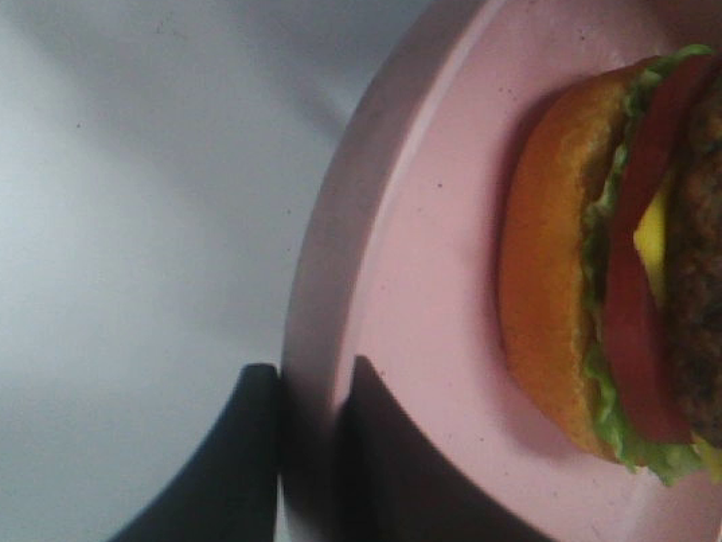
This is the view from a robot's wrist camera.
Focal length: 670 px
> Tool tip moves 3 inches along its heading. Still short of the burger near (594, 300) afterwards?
Nope
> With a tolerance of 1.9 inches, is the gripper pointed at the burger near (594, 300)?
Nope
